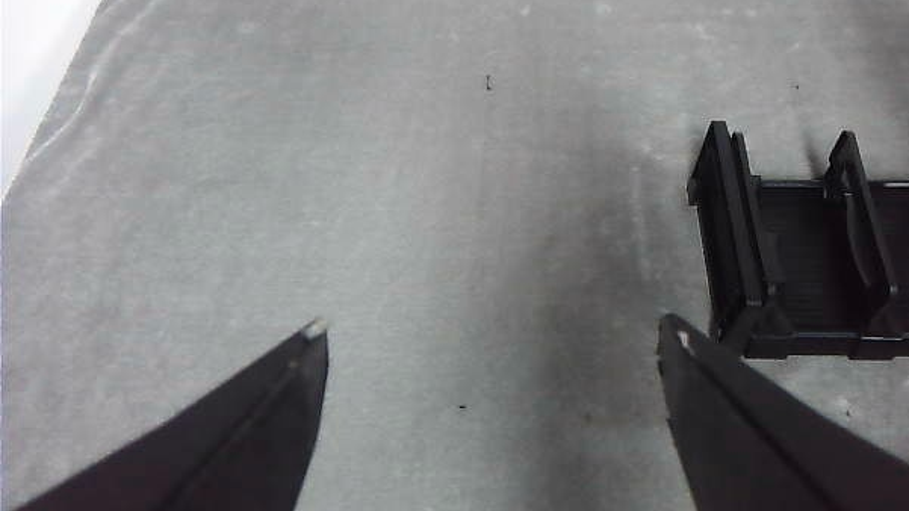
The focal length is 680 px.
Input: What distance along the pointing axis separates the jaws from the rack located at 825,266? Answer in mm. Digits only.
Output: 282
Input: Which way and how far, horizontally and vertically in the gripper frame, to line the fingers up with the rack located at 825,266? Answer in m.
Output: right: 0.206 and down: 0.136
